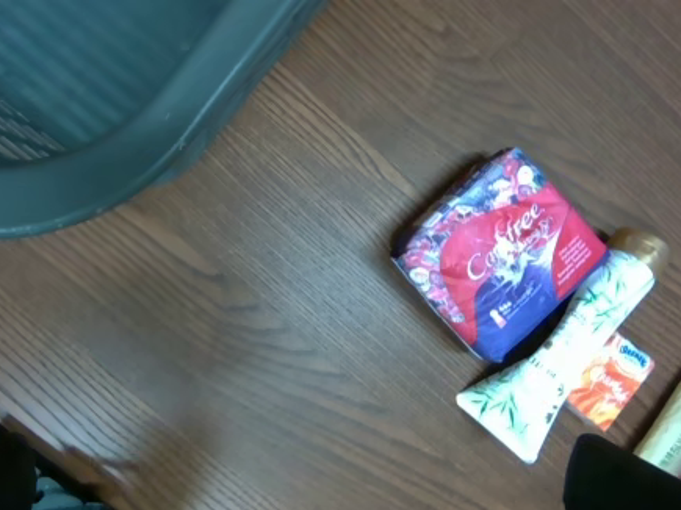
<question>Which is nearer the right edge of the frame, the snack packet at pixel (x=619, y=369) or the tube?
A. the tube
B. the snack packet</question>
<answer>B</answer>
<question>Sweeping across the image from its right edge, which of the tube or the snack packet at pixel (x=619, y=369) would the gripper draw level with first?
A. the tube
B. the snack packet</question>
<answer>B</answer>
